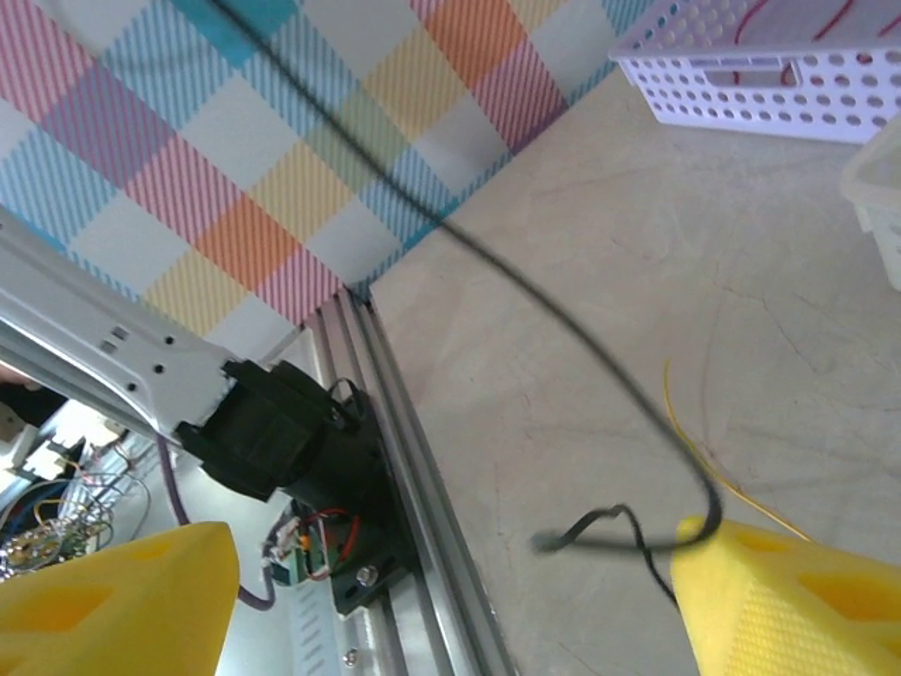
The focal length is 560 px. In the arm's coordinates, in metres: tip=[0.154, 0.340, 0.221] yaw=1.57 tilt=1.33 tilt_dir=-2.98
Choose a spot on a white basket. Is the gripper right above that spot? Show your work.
White basket: pixel (786, 83)
Going straight down, the gripper lands: below the image
Gap right in the image ~ 0.159 m
Gap up in the image ~ 0.317 m
Image right, in the arm's axes = (cos(yaw), sin(yaw)) = (cos(1.57), sin(1.57)) = (0.001, 1.000)
Image up, in the arm's axes = (-sin(yaw), cos(yaw)) = (-1.000, 0.001)
Move = gap right * image right + gap up * image up = 0.159 * (0.001, 1.000) + 0.317 * (-1.000, 0.001) = (-0.317, 0.159) m
Goal = tip + move = (0.154, 0.340) + (-0.317, 0.159) = (-0.163, 0.499) m
Length of the move = sqrt((-0.317)**2 + 0.159**2) = 0.355 m
Lined up (within 0.02 m)? 0.355 >= 0.02, so no
